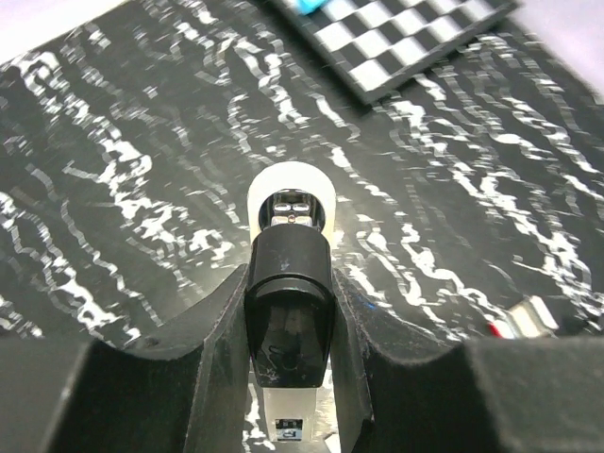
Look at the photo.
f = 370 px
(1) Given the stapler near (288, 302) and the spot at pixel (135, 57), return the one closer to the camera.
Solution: The nearer one is the stapler near (288, 302).
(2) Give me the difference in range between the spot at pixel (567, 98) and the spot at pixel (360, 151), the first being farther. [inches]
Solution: It's 2.8 inches farther away.
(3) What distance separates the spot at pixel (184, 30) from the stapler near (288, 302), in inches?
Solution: It comes to 19.3 inches.
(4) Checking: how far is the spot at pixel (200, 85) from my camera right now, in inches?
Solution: Looks like 18.1 inches.
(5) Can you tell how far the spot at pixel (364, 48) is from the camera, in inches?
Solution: The depth is 19.1 inches.
